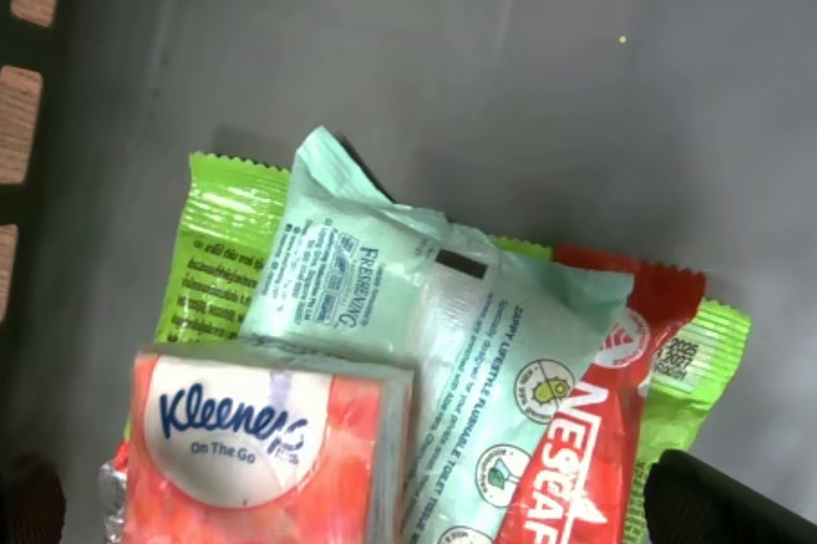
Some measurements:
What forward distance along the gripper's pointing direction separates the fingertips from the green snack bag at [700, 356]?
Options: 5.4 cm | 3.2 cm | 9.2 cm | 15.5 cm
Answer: 5.4 cm
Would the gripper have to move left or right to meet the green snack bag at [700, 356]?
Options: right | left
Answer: right
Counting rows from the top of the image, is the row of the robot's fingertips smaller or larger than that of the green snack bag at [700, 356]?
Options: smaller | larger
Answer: larger
